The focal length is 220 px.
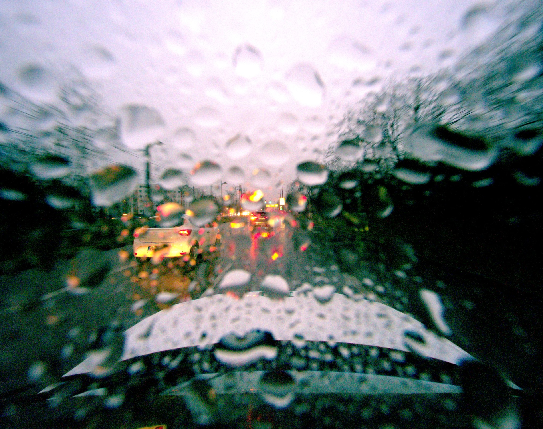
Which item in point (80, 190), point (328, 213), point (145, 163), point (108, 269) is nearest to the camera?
point (108, 269)

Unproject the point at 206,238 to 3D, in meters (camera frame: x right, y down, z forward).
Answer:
(-2.29, 0.83, 7.72)

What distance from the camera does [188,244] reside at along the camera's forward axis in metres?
6.12

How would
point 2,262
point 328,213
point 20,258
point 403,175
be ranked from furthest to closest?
point 328,213, point 403,175, point 20,258, point 2,262

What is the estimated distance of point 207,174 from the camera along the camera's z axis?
28872mm

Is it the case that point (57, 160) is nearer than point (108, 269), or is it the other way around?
point (108, 269)

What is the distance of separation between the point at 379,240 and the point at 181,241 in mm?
8330

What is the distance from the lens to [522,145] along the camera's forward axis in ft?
29.5

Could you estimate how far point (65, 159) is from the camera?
2021cm

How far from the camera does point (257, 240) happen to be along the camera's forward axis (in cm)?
1703

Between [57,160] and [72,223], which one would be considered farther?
[72,223]

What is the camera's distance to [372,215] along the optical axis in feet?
65.7

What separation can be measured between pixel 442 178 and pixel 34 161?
33.6m

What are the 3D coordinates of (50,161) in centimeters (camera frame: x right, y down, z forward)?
(-1914, -453, 1878)

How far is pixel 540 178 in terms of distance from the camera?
849 cm

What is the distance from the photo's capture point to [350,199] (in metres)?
28.1

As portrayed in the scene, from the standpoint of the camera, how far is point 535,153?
8.69 meters

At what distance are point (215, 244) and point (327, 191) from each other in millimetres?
37264

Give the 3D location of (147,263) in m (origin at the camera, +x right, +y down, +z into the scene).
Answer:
(-3.13, 1.22, 5.49)

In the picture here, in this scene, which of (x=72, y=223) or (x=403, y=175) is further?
(x=72, y=223)

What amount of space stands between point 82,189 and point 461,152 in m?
19.9

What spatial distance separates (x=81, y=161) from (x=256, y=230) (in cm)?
1101

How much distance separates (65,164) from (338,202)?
33706 millimetres
